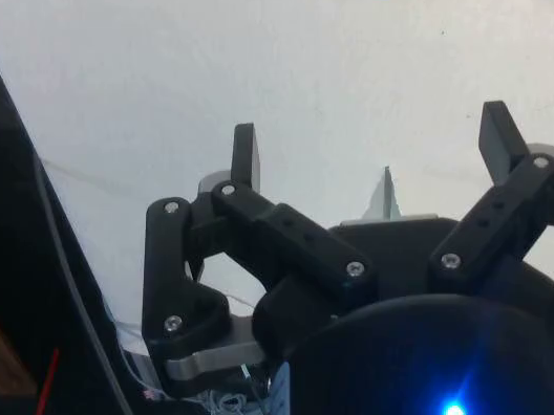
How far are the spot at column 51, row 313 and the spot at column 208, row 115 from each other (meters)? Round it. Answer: It comes to 1.31m.
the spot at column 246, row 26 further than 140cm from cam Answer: no
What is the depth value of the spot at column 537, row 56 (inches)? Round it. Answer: Somewhere near 23in.
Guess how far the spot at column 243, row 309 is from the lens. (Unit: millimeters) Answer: 887mm from the camera.
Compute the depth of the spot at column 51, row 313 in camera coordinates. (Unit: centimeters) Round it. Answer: Close to 179cm.
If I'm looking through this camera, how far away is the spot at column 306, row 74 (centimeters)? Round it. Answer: The spot at column 306, row 74 sits about 62cm away.
